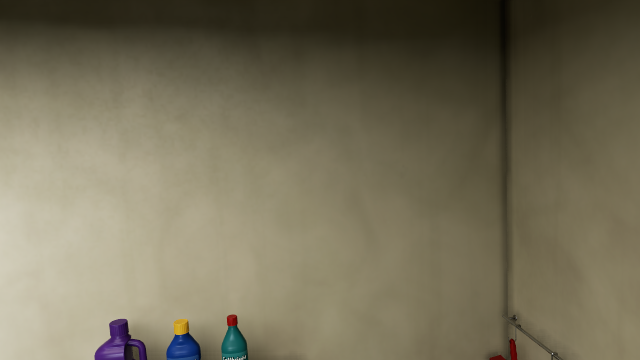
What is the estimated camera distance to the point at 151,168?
65.34 inches

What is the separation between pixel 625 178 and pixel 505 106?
2.105 ft

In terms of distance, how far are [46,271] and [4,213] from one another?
9.59 inches

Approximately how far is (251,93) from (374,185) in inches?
22.29

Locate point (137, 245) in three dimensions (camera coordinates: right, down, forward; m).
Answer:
(-0.655, 0.235, 1.682)

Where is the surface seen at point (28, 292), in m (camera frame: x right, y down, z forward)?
(-1.027, 0.397, 1.651)

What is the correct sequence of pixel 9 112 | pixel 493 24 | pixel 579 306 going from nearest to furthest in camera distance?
pixel 579 306
pixel 9 112
pixel 493 24

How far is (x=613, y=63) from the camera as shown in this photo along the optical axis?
1243 mm

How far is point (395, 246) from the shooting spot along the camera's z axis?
1804 millimetres

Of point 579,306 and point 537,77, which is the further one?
point 537,77

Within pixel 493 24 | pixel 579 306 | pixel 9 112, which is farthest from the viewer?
pixel 493 24

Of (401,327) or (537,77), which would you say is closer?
(537,77)

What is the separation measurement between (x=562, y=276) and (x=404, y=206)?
578 millimetres

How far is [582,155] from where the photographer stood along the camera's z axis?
1.39 metres

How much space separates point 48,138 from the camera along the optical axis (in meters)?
1.61

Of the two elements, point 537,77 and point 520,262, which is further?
point 520,262

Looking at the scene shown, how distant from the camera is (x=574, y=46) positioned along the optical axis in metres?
1.39

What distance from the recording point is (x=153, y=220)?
1679 millimetres

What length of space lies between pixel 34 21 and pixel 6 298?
0.96 meters

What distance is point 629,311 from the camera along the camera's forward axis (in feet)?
4.09

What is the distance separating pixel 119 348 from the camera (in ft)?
5.01

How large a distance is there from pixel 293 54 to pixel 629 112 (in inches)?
41.21

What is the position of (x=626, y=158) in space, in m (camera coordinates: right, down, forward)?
(0.799, -0.056, 1.221)
